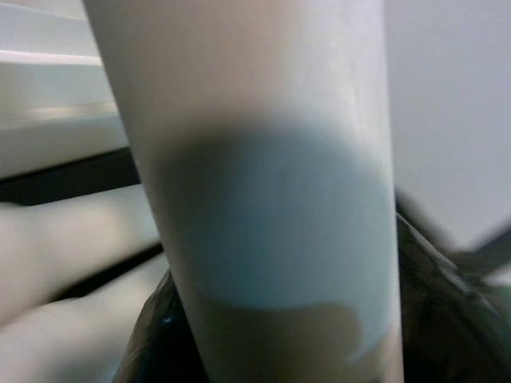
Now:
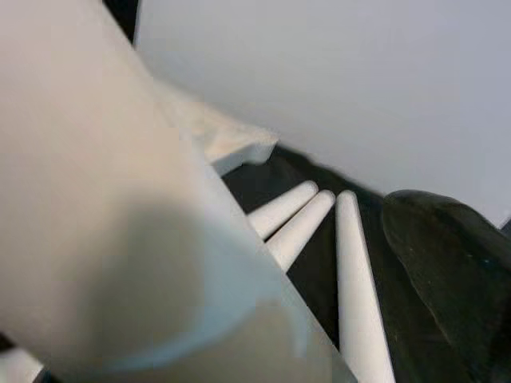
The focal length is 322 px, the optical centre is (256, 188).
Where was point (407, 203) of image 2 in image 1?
on the gripper
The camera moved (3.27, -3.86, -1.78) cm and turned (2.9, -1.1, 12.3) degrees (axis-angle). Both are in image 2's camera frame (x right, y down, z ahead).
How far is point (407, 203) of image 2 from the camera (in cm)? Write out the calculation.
Same point in image 1: it moves with the camera, so can't triangulate
Depth by eye ≈ 8.8 cm
